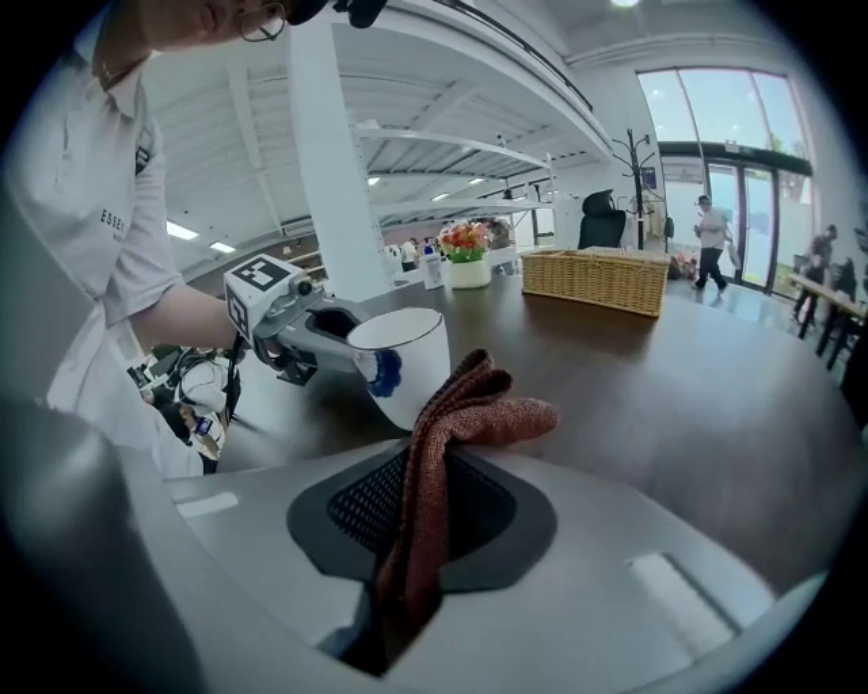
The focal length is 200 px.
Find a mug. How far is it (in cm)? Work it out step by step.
Position in the image: (403, 361)
Edge pixels: (368, 384), (448, 348)
Size in the image = sqrt((448 - 368)**2 + (384 - 348)**2) = 88 px
Physical size ~ 6.4 cm
Distance = focal length * physical size / size in the image = 200 * 6.4 / 88 = 14.5 cm
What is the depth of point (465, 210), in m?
1.338
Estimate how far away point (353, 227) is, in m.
0.789
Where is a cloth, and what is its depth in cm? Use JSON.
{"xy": [429, 475], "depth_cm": 8.8}
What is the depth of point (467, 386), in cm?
10.3
